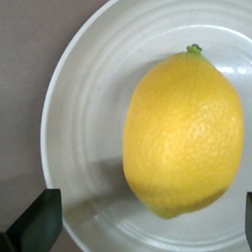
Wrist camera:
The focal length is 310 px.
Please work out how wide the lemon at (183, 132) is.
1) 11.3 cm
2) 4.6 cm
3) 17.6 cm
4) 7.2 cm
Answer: 4
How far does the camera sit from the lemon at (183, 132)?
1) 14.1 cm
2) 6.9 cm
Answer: 1
